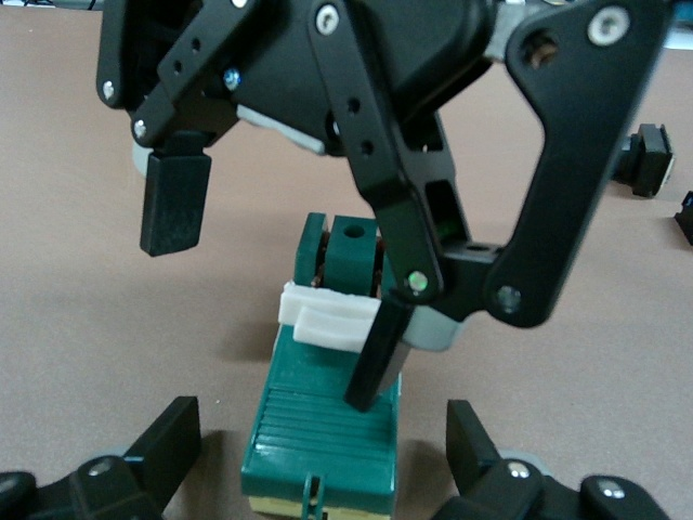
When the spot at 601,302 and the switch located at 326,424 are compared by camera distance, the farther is the spot at 601,302.
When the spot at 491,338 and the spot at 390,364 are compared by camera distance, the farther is the spot at 491,338.
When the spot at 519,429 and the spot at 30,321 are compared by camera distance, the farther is the spot at 30,321.
